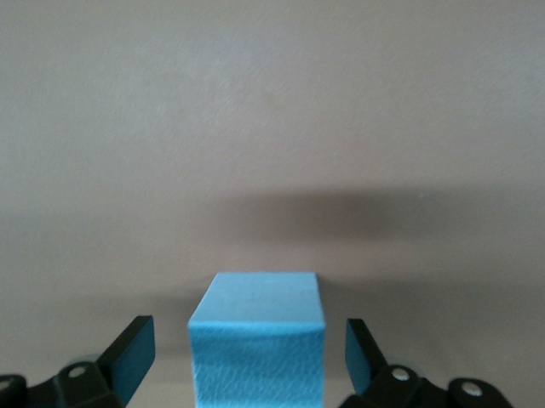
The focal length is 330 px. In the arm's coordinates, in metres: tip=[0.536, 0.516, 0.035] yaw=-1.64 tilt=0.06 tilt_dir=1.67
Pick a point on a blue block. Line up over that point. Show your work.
Blue block: pixel (256, 325)
Going straight down, the gripper lands at: (252, 325)
Offset right in the image ≈ 0.005 m
Offset up in the image ≈ 0.012 m
Image right, in the arm's axes = (cos(yaw), sin(yaw)) = (cos(-1.64), sin(-1.64)) = (-0.069, -0.998)
Image up, in the arm's axes = (-sin(yaw), cos(yaw)) = (0.998, -0.069)
Move = offset right × image right + offset up × image up = 0.005 × (-0.069, -0.998) + 0.012 × (0.998, -0.069) = (0.012, -0.006) m
Goal = tip + move = (0.536, 0.516) + (0.012, -0.006) = (0.548, 0.510) m
Distance to move = √(0.012² + (-0.006)²) = 0.013 m
Lined up to begin with (within 0.02 m)? 0.013 < 0.02, so yes
